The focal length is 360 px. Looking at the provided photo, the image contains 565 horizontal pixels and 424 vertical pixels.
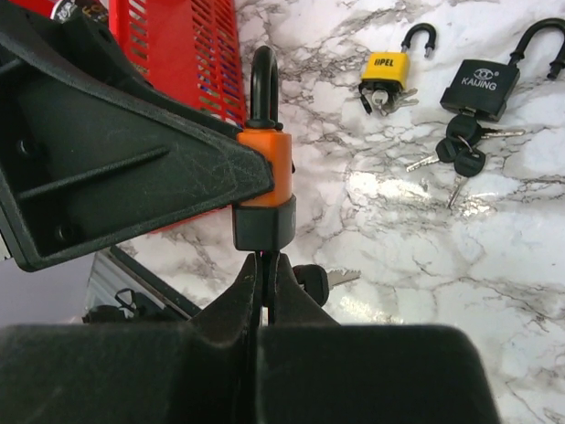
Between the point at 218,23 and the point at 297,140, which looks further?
the point at 218,23

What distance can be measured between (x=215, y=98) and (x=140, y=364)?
494mm

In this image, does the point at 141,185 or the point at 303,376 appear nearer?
the point at 303,376

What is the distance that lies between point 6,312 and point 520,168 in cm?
89.5

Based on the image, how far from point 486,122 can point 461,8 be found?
0.438 ft

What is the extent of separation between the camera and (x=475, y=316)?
1.122 feet

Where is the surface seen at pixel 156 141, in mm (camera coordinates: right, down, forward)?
(-41, -23, 117)

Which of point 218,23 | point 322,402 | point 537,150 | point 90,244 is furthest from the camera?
point 218,23

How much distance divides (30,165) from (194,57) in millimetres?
402

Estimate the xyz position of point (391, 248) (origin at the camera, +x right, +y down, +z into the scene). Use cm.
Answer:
(12.2, 4.0, 40.0)

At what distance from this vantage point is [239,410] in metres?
0.064

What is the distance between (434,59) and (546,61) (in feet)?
0.342

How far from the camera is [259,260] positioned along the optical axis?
0.132 m

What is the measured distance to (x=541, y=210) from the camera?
1.049ft

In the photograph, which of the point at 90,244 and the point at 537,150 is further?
the point at 537,150

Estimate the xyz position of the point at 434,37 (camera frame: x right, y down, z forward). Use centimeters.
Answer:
(16.8, -19.3, 39.2)

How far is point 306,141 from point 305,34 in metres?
0.159

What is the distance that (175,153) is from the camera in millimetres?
117

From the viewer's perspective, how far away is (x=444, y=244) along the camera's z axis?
36.7 cm

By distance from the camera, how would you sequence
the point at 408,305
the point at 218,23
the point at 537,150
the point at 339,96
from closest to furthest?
the point at 537,150 < the point at 408,305 < the point at 339,96 < the point at 218,23

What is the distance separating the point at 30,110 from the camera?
0.118 meters

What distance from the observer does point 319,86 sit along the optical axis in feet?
1.592

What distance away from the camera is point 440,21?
39.5cm
